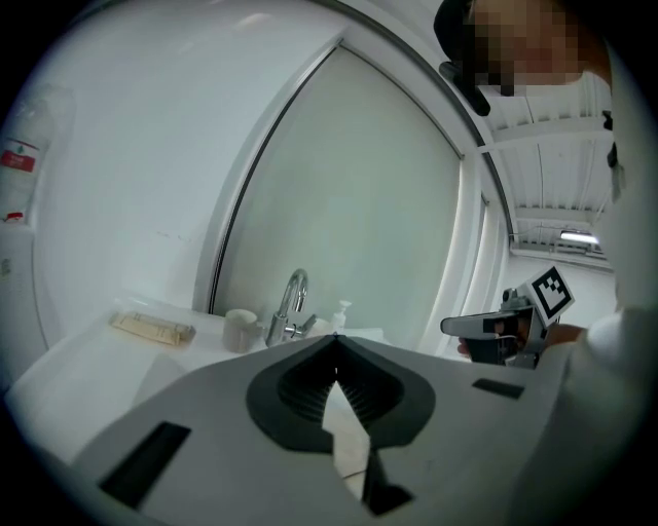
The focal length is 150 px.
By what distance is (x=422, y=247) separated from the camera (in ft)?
3.304

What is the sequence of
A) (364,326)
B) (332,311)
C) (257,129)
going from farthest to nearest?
(364,326)
(332,311)
(257,129)

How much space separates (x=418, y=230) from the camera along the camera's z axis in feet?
3.181

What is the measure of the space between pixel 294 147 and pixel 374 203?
0.472m

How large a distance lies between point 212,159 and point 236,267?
0.371 metres

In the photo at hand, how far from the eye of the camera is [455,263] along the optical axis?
117.0cm

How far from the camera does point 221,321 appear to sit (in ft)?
1.264

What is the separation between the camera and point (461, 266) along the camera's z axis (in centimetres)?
112.9

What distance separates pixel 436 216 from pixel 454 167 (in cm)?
76.3

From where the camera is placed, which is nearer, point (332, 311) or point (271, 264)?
point (271, 264)

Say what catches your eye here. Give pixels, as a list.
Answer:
- bag (349, 426)

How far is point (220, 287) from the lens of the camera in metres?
0.504

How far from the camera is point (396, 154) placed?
2.652ft

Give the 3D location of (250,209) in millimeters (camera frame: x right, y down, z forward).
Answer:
(-306, -197, 522)

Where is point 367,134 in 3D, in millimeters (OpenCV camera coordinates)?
(193, -706, 700)

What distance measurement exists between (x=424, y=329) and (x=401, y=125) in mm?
1626

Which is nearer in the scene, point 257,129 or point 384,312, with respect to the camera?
point 257,129

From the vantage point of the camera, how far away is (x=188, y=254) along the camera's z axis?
0.337 m
